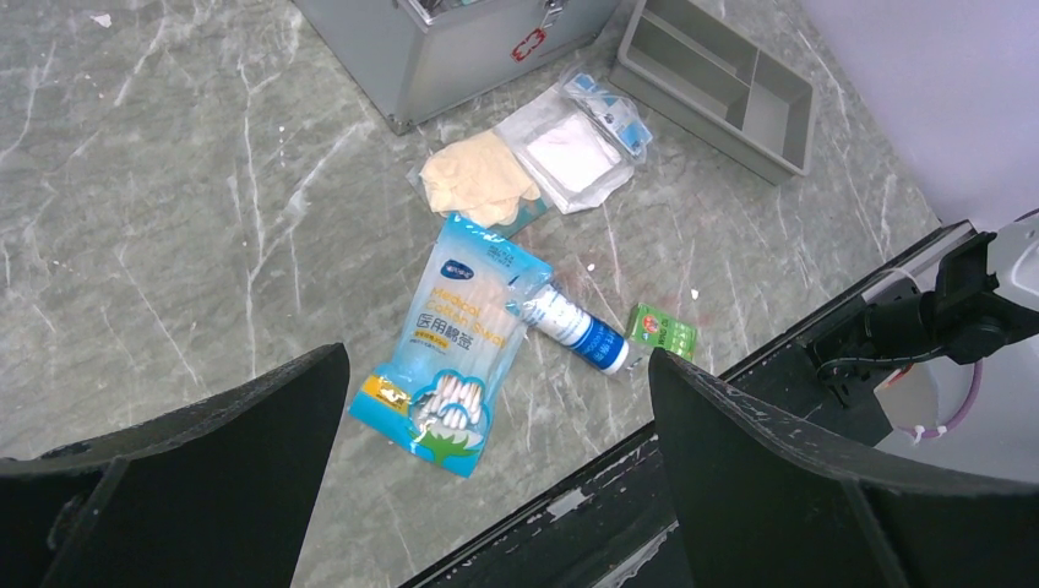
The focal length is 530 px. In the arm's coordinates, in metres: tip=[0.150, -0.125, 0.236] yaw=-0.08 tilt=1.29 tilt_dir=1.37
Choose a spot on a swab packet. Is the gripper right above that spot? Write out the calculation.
Swab packet: pixel (426, 395)
Going straight down, the gripper lands at: (380, 442)
Offset right in the image: about 0.024 m
Offset up in the image: about 0.030 m
Image right, in the arm's axes = (cos(yaw), sin(yaw)) = (cos(-0.08), sin(-0.08)) = (0.997, -0.080)
Image up, in the arm's axes = (-sin(yaw), cos(yaw)) = (0.080, 0.997)
Move = offset right * image right + offset up * image up = 0.024 * (0.997, -0.080) + 0.030 * (0.080, 0.997) = (0.026, 0.028) m
New position = tip + move = (0.150, -0.125) + (0.026, 0.028) = (0.176, -0.097) m
Length of the move = sqrt(0.026^2 + 0.028^2) = 0.038 m
Lined up (within 0.02 m)? 0.038 >= 0.02, so no
